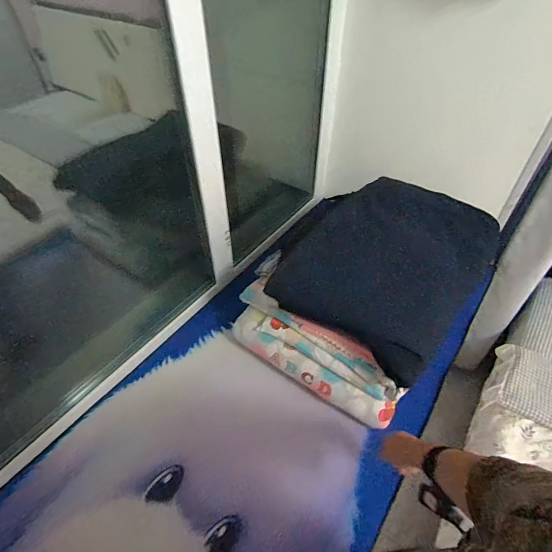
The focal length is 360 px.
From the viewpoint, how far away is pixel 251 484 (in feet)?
2.840

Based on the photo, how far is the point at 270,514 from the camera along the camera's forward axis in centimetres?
81.8

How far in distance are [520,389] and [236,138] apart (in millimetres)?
1444

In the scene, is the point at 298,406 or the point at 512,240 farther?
the point at 512,240

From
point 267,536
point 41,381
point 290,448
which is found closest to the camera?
point 267,536

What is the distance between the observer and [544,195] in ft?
3.611

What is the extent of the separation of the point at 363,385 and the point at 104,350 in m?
0.793

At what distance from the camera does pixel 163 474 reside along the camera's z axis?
2.779 ft

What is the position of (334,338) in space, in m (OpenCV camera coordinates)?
(0.143, 0.153, 0.870)

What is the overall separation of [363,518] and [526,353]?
779mm

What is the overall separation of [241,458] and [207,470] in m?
0.087

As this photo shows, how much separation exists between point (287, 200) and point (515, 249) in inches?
36.83

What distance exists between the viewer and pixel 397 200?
1.026 meters

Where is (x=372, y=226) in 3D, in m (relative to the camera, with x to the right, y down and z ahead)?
(0.268, -0.137, 0.992)

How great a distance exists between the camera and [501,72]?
1082mm

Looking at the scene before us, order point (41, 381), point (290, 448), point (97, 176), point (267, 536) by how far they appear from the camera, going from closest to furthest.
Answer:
point (267, 536) → point (290, 448) → point (41, 381) → point (97, 176)

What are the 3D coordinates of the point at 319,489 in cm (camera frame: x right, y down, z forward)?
(10.6, 52.0, 87.0)

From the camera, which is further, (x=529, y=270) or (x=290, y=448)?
(x=529, y=270)

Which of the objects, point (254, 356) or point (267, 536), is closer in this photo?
point (267, 536)

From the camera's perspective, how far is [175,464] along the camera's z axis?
86.8 centimetres

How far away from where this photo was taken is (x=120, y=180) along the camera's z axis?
117.7 centimetres

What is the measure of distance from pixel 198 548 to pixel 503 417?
2.937 ft

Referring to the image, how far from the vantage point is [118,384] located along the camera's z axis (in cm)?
103.3
